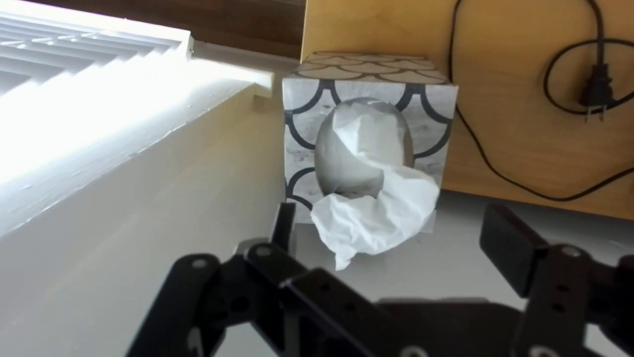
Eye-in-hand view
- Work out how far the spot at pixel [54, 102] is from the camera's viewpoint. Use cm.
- about 36.0 centimeters
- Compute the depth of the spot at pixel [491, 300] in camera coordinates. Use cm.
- about 29.6 centimeters
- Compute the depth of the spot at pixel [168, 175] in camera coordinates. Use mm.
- about 383 millimeters
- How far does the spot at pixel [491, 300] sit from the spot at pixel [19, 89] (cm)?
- about 44.1 centimeters
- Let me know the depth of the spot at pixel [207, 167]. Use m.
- about 0.438 meters
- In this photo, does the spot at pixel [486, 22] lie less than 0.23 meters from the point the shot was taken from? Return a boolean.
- false
